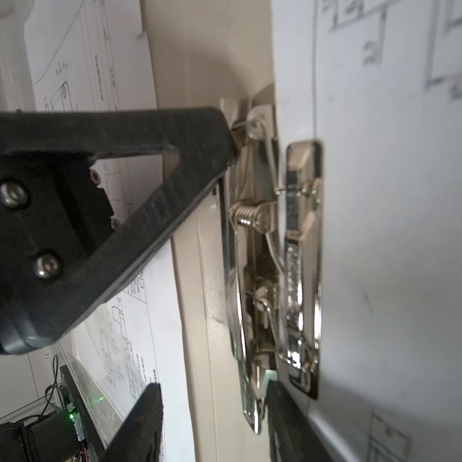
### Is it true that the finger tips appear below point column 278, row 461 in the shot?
No.

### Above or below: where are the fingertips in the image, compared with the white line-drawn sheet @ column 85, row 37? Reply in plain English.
In the image, the fingertips are below the white line-drawn sheet @ column 85, row 37.

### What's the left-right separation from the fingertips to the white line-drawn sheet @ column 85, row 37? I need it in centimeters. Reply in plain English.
Lining my fingers up with the white line-drawn sheet @ column 85, row 37 takes a sideways move of 7.3 centimeters left.

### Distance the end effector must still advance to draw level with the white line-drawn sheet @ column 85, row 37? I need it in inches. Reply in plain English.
The approach depth from the fingertips to the white line-drawn sheet @ column 85, row 37 is about 5.1 inches.

